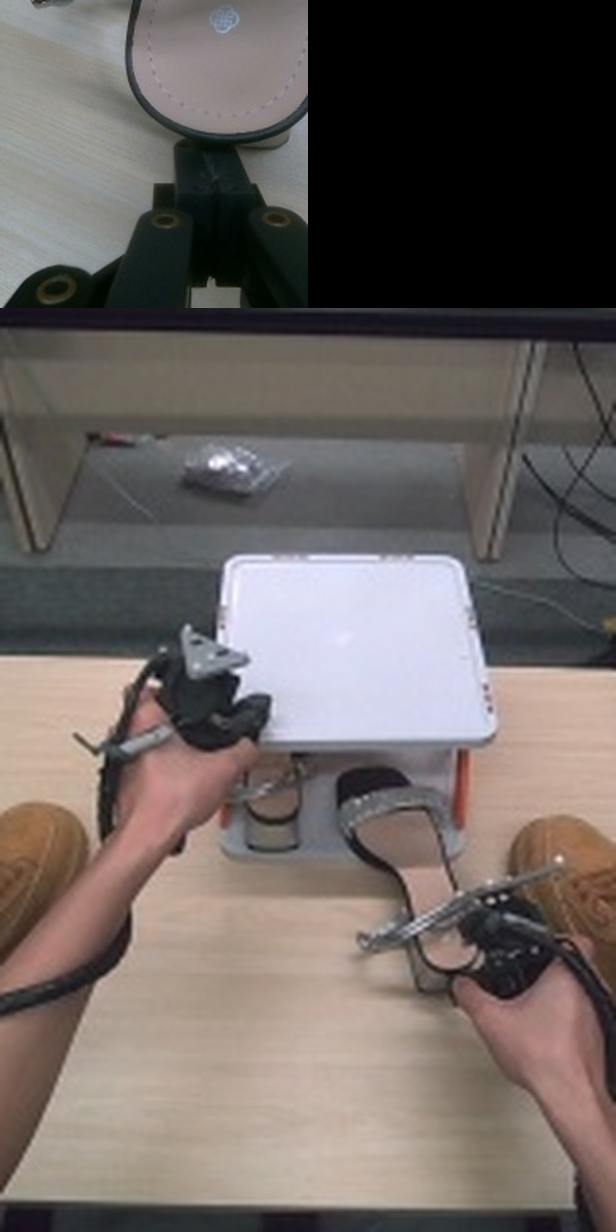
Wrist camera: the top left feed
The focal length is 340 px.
Can you tell me which is farther away, the sandal at [231, 38] or the spot at [94, 120]? Answer: spot at [94, 120]
Which is the closer of the two, the spot at [64, 27] or the spot at [294, 13]? Answer: spot at [294, 13]
Between the spot at [94, 120] and the sandal at [231, 38], what's the distance, in cm? Leave out the unit. Answer: 7.3
What distance is the spot at [201, 64] from the camera at, in cm? Leave out the unit. Answer: 8.9
Of the two, the spot at [165, 65] and the spot at [299, 218], which one is farther back? Answer: spot at [165, 65]
Find the distance between the spot at [294, 13] and the spot at [201, 64]. I need it in cm. Leave out the unit. Answer: 2.7
Estimate the distance between the camera and the spot at [247, 270]. I need it in cm. Leave out the unit. Answer: 7.4
